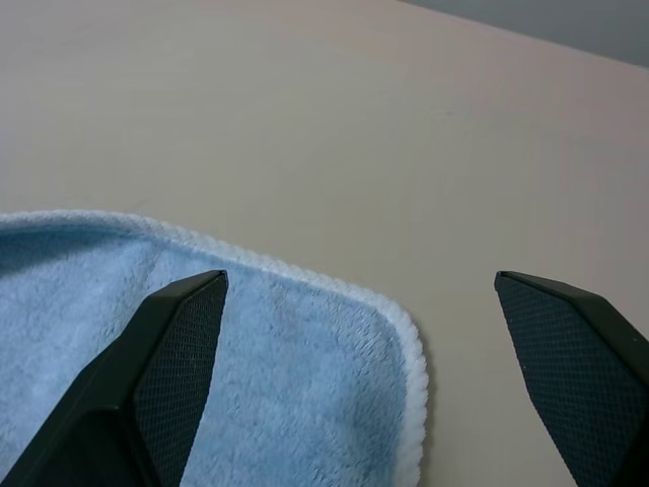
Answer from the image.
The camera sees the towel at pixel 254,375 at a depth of 14.8 cm.
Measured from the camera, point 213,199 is 20.9 cm away.
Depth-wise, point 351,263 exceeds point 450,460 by 5.1 cm.
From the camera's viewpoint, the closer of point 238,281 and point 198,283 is point 198,283.
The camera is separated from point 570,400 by 7.2 cm.
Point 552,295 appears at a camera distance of 7.8 cm.
